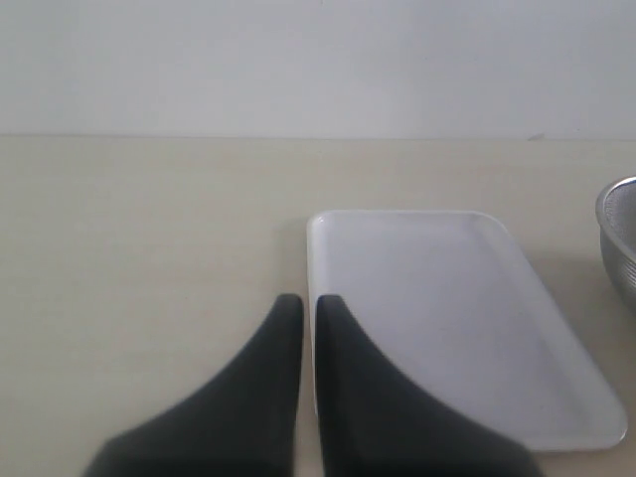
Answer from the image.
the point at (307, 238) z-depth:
458 millimeters
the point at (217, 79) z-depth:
593 millimeters
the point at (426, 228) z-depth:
480 millimeters
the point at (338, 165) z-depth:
590 millimeters
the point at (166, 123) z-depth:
619 millimeters
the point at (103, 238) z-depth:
447 millimeters
